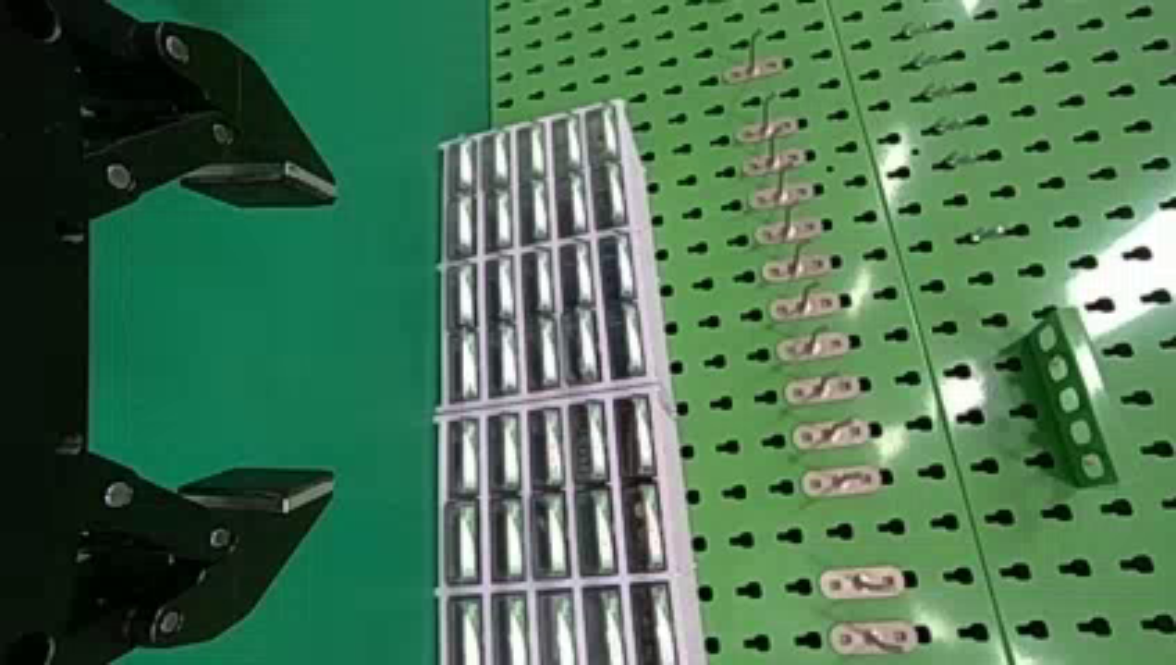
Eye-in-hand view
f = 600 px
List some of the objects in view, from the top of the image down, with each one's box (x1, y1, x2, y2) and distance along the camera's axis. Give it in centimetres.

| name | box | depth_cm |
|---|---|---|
| green perforated pegboard | [491, 0, 1176, 665] | 68.7 |
| metal pegboard hook | [724, 28, 785, 83] | 80.7 |
| beige hook plate | [724, 55, 785, 83] | 80.1 |
| white storage organizer | [438, 103, 704, 665] | 52.8 |
| beige hook plate | [735, 119, 799, 144] | 77.0 |
| beige hook plate | [743, 150, 807, 177] | 75.2 |
| beige hook plate | [749, 183, 815, 211] | 74.2 |
| beige hook plate | [754, 219, 824, 244] | 72.0 |
| beige hook plate | [763, 255, 832, 283] | 70.4 |
| beige hook plate | [771, 291, 843, 321] | 68.5 |
| green metal holder | [1026, 308, 1118, 488] | 54.9 |
| beige hook plate | [777, 332, 851, 363] | 67.1 |
| beige hook plate | [785, 377, 860, 405] | 65.7 |
| beige hook plate | [793, 418, 871, 449] | 63.5 |
| beige hook plate | [802, 466, 882, 499] | 61.7 |
| beige hook plate | [818, 565, 904, 601] | 58.6 |

